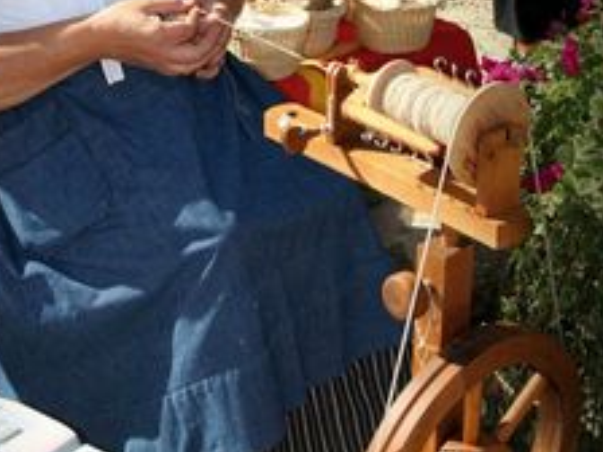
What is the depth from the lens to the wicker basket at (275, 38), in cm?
273.4
